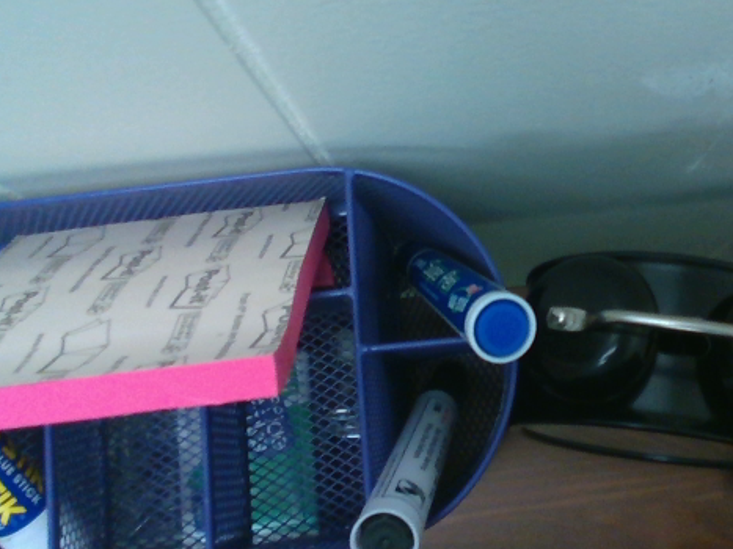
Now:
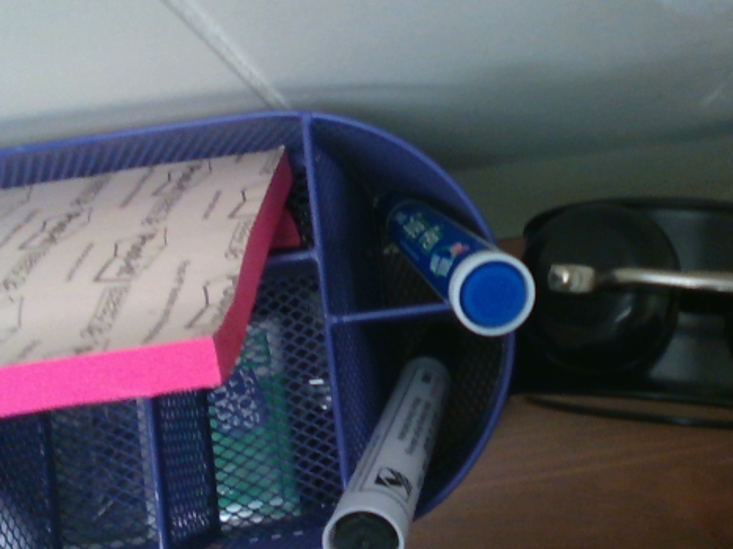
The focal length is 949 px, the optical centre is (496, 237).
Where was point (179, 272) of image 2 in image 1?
[242, 302]
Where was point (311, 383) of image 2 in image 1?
[336, 410]
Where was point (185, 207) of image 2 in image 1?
[243, 248]
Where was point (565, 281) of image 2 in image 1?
[561, 321]
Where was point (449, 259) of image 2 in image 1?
[466, 297]
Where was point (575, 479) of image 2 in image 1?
[565, 508]
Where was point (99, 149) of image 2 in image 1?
[168, 198]
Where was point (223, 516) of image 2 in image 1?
[255, 527]
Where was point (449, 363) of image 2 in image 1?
[456, 397]
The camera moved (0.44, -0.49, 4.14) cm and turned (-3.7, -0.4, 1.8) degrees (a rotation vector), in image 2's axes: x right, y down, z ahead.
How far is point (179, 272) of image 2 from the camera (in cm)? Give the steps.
Same point in image 1: (242, 302)
Lens distortion: small
Without the rotation = (242, 302) rotated by (3.7, 0.4, -1.8) degrees = (251, 248)
Shift in x = 251 - 179 = 72 px
Pixels from centre = 251 - 496 = -245 px
Depth = (focal length * move right - pixels from centre * move ahead) / shift = (949 * 0.44 - (-245) * 4.14) / 72 = (417.56 - (-1014.3)) / 72 = 1431.86 / 72 = 19.9 cm
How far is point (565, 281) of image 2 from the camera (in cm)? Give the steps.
Same point in image 1: (561, 321)
Lens distortion: small
Without the rotation = (561, 321) rotated by (3.7, 0.4, -1.8) degrees = (569, 257)
Shift in y = 257 - 281 = -24 px
Pixels from centre = 257 - 237 = 20 px
Depth = (focal length * move down - pixels from centre * move ahead) / shift = (949 * (-0.49) - 20 * 4.14) / (-24) = (-465.01 - 82.8) / (-24) = -547.81 / (-24) = 22.8 cm
